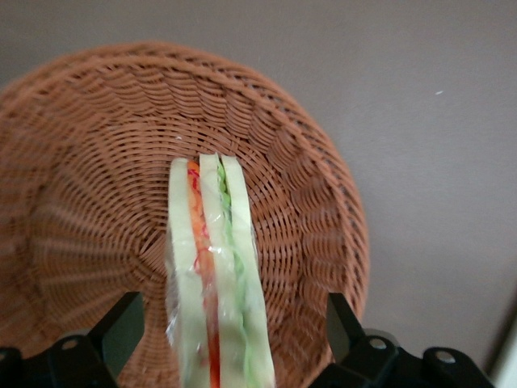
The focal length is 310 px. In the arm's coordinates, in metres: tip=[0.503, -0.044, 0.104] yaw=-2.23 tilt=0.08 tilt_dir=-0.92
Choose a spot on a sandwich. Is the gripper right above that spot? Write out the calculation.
Sandwich: at (216, 283)
Spot straight below the gripper: (239, 281)
Gap right in the image ≈ -0.014 m
Gap up in the image ≈ 0.000 m
Image right, in the arm's axes = (cos(yaw), sin(yaw)) = (cos(-2.23), sin(-2.23)) = (-0.612, -0.790)
Image up, in the arm's axes = (-sin(yaw), cos(yaw)) = (0.790, -0.612)
Move = gap right × image right + gap up × image up = -0.014 × (-0.612, -0.790) + 0.000 × (0.790, -0.612) = (0.009, 0.011) m
New position = tip + move = (0.503, -0.044) + (0.009, 0.011) = (0.512, -0.033) m
Length of the move = √(0.009² + 0.011²) = 0.014 m
Lined up (within 0.02 m)? 0.014 < 0.02, so yes
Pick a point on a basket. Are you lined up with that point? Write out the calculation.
Basket: at (97, 202)
Spot straight below the gripper: (239, 281)
Gap right in the image ≈ -0.115 m
Gap up in the image ≈ 0.042 m
Image right, in the arm's axes = (cos(yaw), sin(yaw)) = (cos(-2.23), sin(-2.23)) = (-0.612, -0.790)
Image up, in the arm's axes = (-sin(yaw), cos(yaw)) = (0.790, -0.612)
Move = gap right × image right + gap up × image up = -0.115 × (-0.612, -0.790) + 0.042 × (0.790, -0.612) = (0.104, 0.065) m
New position = tip + move = (0.503, -0.044) + (0.104, 0.065) = (0.607, 0.021) m
Length of the move = √(0.104² + 0.065²) = 0.123 m
Lined up (within 0.02 m)? 0.123 ≥ 0.02, so no
